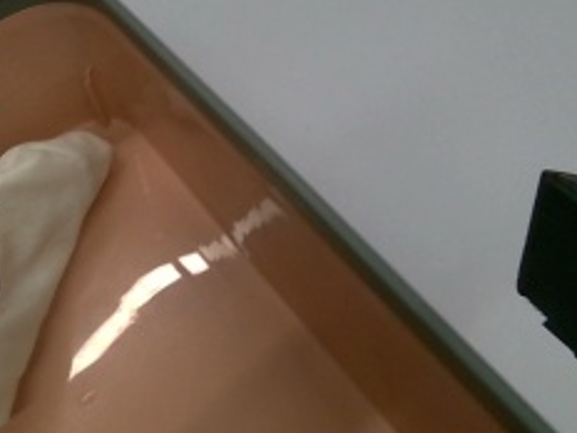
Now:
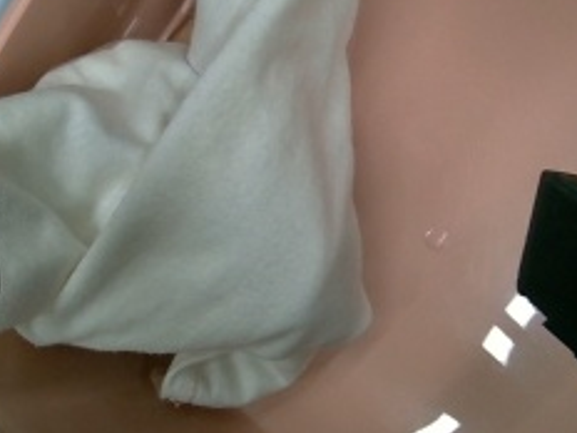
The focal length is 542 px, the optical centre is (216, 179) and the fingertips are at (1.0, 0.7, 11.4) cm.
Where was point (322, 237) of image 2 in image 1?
out of view
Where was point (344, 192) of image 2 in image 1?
[13, 320]
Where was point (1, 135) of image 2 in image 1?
out of view
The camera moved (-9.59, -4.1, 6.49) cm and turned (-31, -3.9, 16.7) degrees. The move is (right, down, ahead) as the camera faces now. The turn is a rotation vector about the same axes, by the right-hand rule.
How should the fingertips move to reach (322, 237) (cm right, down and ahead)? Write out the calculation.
In image 1: out of view, so can't triangulate
Estimated depth ≈ 13.2 cm
Right of the camera = (x - centre x) * depth / focal length = (322 - 216) * 13.2 / 542 = 2.6 cm
Down from the camera = (y - centre y) * depth / focal length = (237 - 179) * 13.2 / 542 = 1.4 cm
From the fingertips = (right, down, depth) - fingertips = (2.6, 1.4, 13.2) - (1.0, 0.7, 11.4) = (1.6, 0.7, 1.8) cm
Between the fingers? no
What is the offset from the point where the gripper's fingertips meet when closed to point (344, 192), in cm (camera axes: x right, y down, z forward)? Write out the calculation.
In image 1: (13, 320)
Lens distortion: small
Corrected for the turn = (13, 320) rotated by (31, 3.9, -16.7) degrees = (62, 70)
Shift in x = 62 - 344 = -282 px
Pixels from centre = 62 - 216 = -154 px
Depth = (focal length * move right - pixels from centre * move ahead) / shift = (542 * (-9.59) - (-154) * 6.49) / (-282) = (-5197.78 - (-999.46)) / (-282) = -4198.32 / (-282) = 14.9 cm
Right of the camera = (x - centre x) * depth / focal length = (344 - 216) * 14.9 / 542 = 3.5 cm
Down from the camera = (y - centre y) * depth / focal length = (192 - 179) * 14.9 / 542 = 0.4 cm
From the fingertips = (right, down, depth) - fingertips = (3.5, 0.4, 14.9) - (1.0, 0.7, 11.4) = (2.5, -0.3, 3.5) cm
Between the fingers? no
